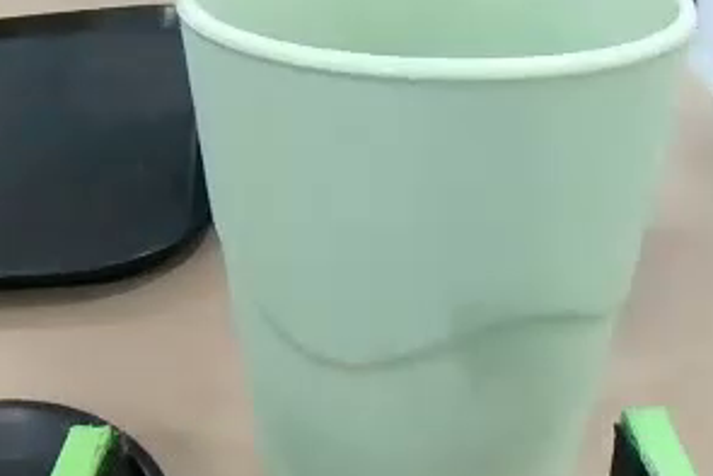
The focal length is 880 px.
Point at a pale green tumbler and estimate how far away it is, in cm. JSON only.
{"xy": [436, 109], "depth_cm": 10.9}
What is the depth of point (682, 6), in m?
0.133
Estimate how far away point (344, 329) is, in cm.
13.4
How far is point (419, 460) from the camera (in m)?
0.148
